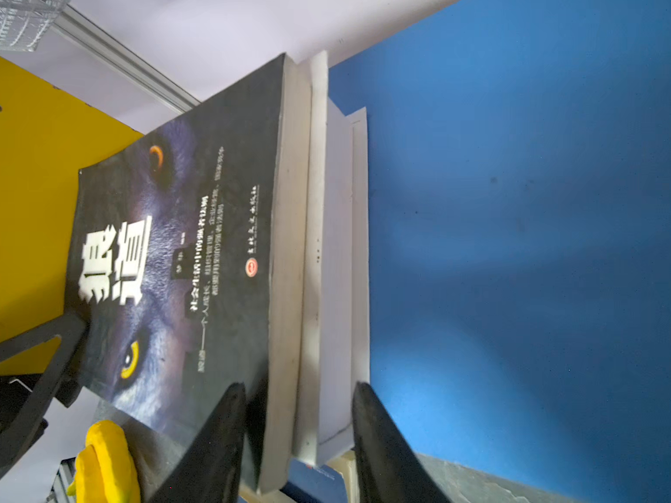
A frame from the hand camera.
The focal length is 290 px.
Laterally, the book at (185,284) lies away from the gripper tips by five centimetres left.
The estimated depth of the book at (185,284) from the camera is thirteen centimetres.
